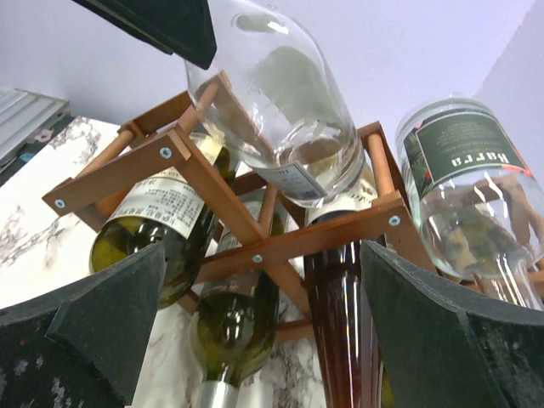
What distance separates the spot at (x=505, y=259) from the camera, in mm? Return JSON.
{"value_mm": 223}
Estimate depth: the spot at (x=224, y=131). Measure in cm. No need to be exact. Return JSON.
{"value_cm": 22}
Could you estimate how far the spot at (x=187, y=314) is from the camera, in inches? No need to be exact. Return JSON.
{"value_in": 15}
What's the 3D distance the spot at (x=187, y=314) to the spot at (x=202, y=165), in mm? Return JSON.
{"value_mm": 220}
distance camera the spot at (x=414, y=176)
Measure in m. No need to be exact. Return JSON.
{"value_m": 0.28}
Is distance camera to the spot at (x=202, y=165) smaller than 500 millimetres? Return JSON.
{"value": true}
